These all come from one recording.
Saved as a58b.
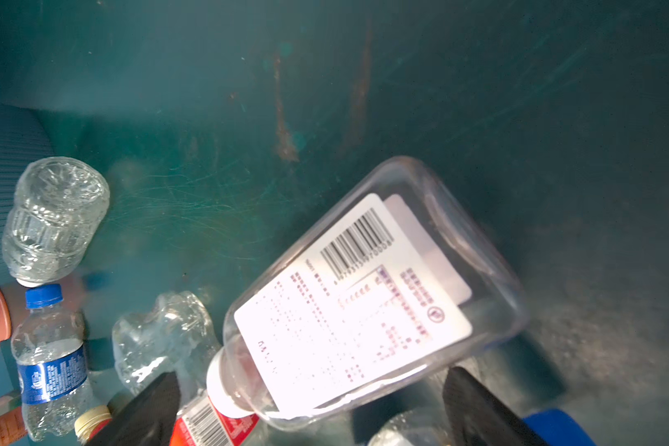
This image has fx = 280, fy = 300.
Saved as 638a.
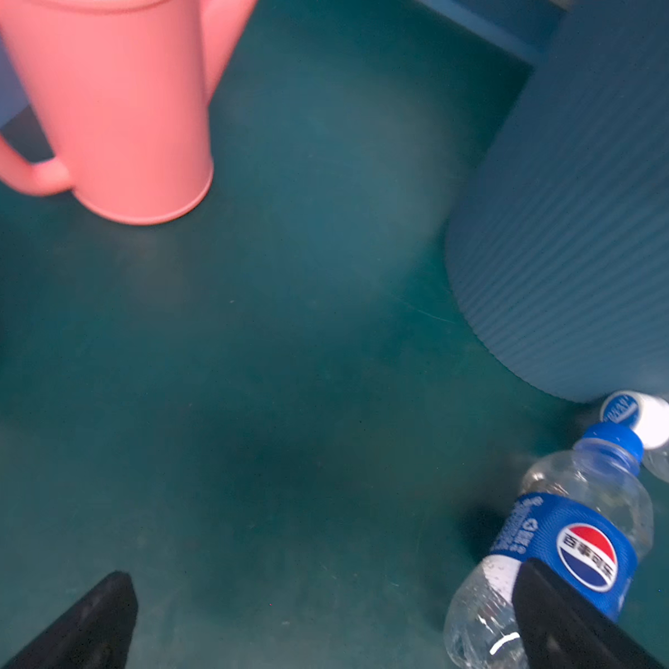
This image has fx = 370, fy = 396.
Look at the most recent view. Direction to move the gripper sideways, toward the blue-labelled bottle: right.
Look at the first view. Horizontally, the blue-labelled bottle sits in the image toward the left.
